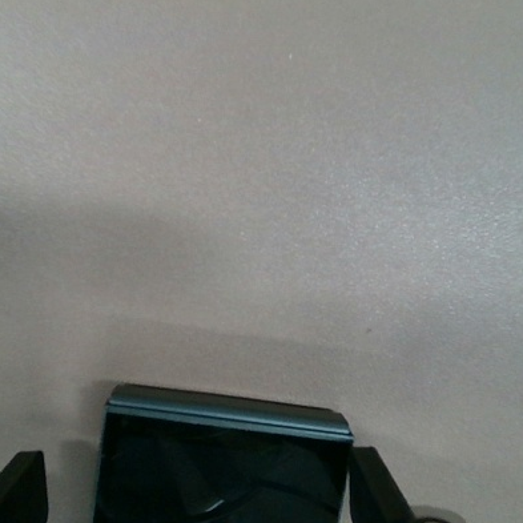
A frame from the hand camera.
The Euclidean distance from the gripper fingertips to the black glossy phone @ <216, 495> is 25 mm.
